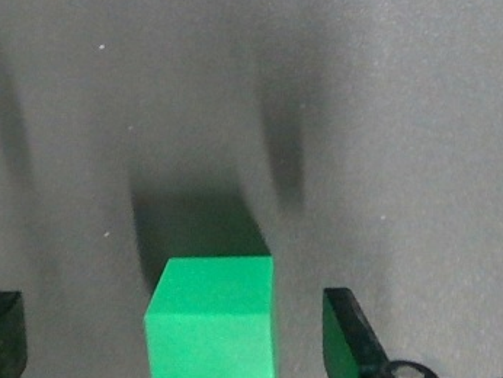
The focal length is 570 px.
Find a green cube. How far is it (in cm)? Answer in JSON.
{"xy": [211, 308], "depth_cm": 15.3}
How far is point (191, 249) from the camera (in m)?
0.180
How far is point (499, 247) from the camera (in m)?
0.167
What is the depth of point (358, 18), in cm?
15.6
